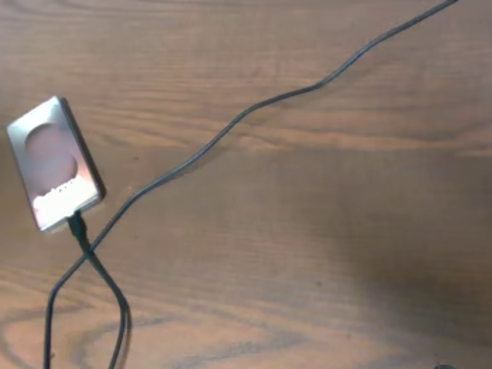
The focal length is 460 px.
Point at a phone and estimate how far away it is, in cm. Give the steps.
Location: (62, 183)
Opposite edges: (21, 176), (86, 148)
Apparent size = √((86 − 21)² + (176 − 148)²) = 71 px
Real size ≈ 8.2 cm
Distance from the camera = focal length × real size ÷ apparent size = 460 × 8.2 ÷ 71 = 53.1 cm
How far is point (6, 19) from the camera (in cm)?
65.2
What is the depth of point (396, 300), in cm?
36.1
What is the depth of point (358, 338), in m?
0.36
